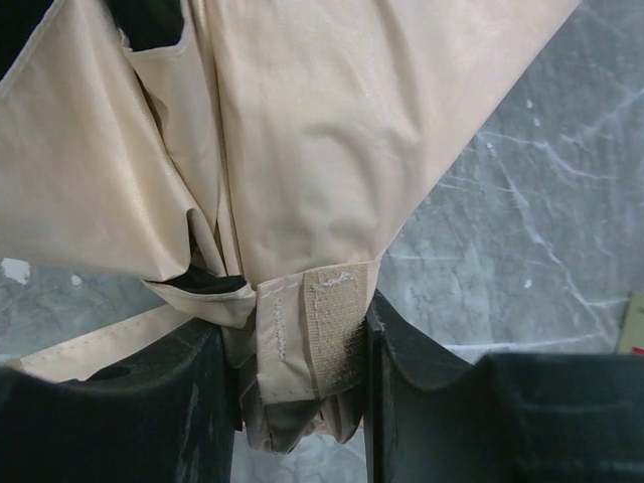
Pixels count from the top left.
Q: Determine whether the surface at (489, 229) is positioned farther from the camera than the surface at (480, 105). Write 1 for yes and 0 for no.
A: 1
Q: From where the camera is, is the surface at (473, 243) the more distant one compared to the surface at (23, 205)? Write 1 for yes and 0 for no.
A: 1
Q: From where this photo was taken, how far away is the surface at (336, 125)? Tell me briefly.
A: It's 9.1 cm away.
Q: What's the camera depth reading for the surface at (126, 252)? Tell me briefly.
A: The surface at (126, 252) sits about 8.9 cm away.
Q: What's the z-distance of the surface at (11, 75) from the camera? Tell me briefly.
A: That's 8.1 cm.
